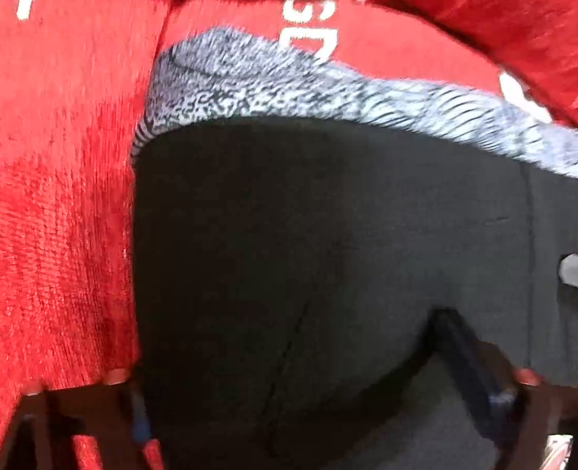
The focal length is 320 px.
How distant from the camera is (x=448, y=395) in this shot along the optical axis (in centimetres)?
10.5

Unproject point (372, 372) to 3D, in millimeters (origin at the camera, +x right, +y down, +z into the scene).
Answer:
(27, 46, 98)

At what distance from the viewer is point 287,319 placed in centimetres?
9.7

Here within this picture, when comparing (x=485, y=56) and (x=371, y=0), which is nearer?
(x=371, y=0)

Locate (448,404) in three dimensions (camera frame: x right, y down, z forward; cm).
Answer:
(6.2, 7.0, 10.5)

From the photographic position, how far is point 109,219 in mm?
112

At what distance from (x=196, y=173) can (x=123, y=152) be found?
0.04 m

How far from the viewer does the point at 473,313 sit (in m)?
0.11

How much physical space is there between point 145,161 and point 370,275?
88 millimetres

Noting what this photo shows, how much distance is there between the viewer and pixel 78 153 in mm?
106

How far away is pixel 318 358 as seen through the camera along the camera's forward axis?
9.5cm

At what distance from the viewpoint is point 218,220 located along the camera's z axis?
0.10 metres

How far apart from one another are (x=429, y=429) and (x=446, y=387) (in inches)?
0.77

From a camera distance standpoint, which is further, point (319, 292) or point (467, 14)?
point (467, 14)

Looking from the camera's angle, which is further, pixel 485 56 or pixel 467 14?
pixel 485 56

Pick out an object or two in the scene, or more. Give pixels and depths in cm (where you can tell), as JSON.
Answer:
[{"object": "red blanket", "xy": [7, 179]}, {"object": "black pants", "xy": [345, 242], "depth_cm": 10.3}]

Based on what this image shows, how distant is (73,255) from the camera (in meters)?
0.11

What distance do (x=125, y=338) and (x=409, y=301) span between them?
11.1 cm
